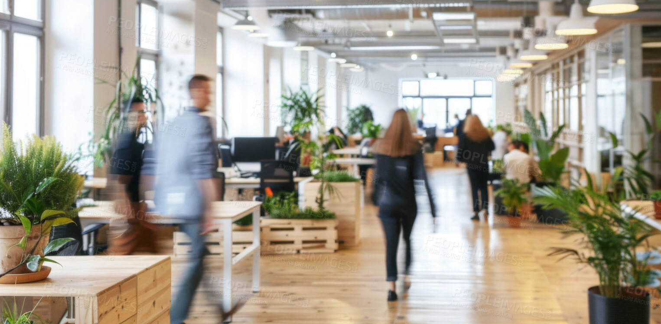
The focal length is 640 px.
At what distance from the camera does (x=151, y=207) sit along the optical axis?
4.19m

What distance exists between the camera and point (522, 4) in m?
9.43

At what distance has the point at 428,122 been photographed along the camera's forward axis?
24.2m

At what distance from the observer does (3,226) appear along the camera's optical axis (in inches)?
80.7

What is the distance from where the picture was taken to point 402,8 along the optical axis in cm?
996

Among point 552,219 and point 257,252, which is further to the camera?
point 552,219

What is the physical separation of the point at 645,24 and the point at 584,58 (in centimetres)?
255

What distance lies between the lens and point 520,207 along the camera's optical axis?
27.8ft

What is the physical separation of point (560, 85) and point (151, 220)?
12.7 m

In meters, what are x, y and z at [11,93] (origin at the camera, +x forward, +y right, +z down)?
(6.84, -3.38, -0.73)

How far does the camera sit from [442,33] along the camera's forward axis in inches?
455

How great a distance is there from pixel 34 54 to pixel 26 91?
1.45 feet

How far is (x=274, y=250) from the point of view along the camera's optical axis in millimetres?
6528

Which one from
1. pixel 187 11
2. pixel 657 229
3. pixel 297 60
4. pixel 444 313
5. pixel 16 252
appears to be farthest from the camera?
pixel 297 60

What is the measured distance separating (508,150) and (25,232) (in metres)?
8.12

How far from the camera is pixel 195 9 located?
399 inches

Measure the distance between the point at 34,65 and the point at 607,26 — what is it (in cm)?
819

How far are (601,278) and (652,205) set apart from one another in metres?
0.89

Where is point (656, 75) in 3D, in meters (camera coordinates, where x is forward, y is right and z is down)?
(9.50, 4.90, -1.30)

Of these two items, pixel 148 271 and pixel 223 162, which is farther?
pixel 223 162

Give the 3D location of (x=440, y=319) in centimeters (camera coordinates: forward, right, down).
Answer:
(425, 74, 106)

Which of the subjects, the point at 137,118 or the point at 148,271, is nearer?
the point at 148,271

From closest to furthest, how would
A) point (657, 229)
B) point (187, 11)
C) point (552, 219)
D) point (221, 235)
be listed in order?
1. point (657, 229)
2. point (221, 235)
3. point (552, 219)
4. point (187, 11)
